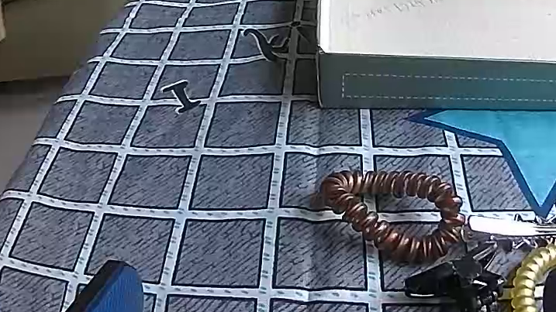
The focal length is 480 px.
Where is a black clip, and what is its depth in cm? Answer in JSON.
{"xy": [461, 277], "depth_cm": 16.4}
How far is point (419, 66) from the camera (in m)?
0.23
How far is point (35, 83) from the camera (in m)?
1.13
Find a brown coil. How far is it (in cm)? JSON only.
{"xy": [345, 186], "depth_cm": 20.1}
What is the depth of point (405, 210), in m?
0.21
